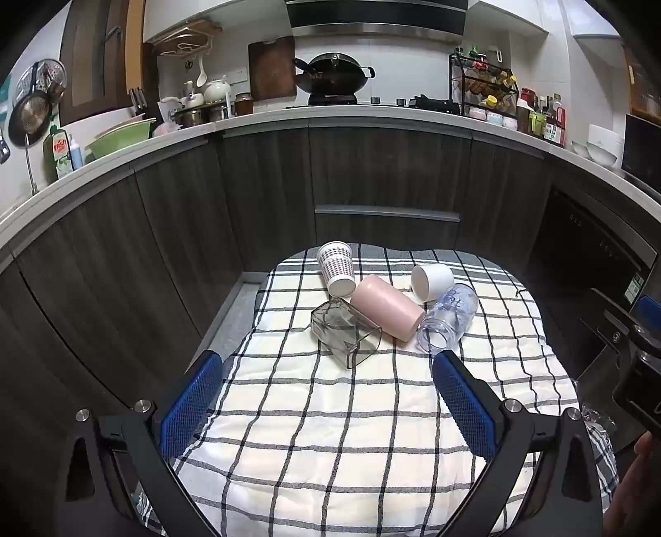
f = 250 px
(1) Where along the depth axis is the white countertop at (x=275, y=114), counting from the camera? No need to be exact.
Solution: It's about 0.75 meters away.
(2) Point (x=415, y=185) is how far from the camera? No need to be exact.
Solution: I'd say 0.87 meters.
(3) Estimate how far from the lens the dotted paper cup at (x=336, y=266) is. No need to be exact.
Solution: Somewhere near 0.47 meters.
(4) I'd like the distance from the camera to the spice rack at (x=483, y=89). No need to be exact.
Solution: 0.85 meters, roughly.
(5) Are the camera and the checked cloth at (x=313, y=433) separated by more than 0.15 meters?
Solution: yep
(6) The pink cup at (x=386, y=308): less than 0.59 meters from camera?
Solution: yep
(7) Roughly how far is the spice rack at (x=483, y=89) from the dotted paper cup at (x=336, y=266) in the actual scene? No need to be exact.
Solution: Somewhere around 1.32 meters.
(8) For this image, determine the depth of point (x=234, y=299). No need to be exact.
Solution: About 1.17 meters from the camera.
